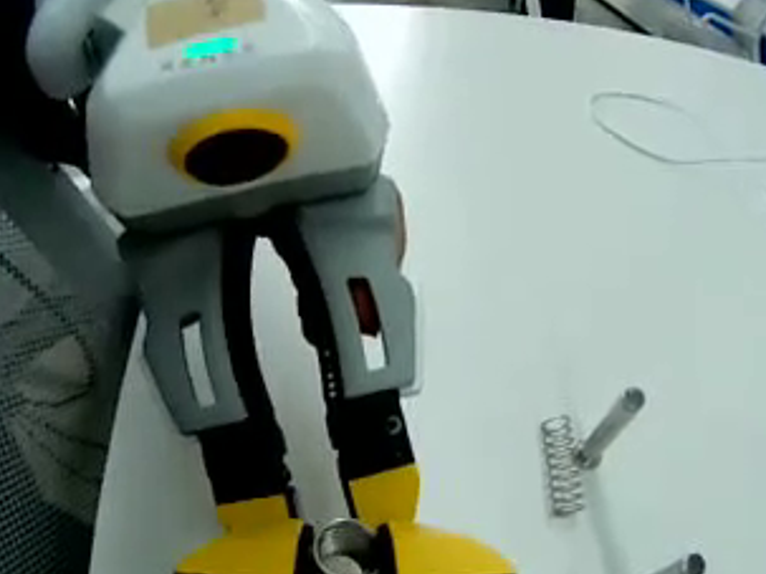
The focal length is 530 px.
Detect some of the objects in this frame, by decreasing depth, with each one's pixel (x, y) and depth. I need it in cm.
- metal bolt: [590, 453], 23.5 cm
- metal spring: [565, 489], 23.1 cm

